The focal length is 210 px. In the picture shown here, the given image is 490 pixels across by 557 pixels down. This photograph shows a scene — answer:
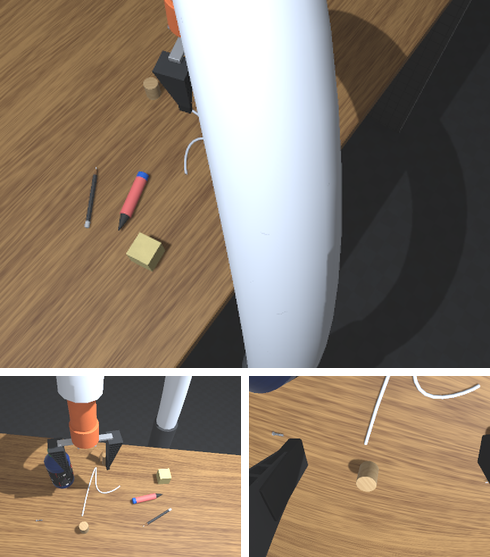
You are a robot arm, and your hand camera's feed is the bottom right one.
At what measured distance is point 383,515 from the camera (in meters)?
0.324

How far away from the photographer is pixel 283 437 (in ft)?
0.846

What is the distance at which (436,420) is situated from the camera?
0.215 m

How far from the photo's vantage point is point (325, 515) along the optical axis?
1.136 feet

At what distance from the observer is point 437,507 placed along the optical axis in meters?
0.301

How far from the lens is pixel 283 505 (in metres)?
0.085

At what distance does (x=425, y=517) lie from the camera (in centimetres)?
31.9

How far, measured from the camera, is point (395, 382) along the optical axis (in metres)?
0.195

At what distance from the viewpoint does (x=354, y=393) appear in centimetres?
20.9
